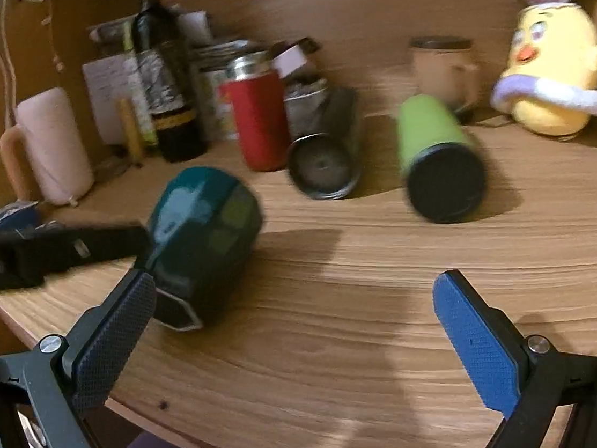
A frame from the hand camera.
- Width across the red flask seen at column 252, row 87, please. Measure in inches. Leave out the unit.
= 2.2
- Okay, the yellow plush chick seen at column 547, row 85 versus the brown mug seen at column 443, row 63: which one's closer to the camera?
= yellow plush chick
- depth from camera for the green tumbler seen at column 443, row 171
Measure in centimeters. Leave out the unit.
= 21.8
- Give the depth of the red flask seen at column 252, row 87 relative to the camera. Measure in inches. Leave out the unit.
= 12.9
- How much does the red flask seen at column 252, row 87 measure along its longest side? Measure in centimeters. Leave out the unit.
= 13.1
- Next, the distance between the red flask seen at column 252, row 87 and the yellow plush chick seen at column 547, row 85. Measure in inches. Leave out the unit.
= 12.8
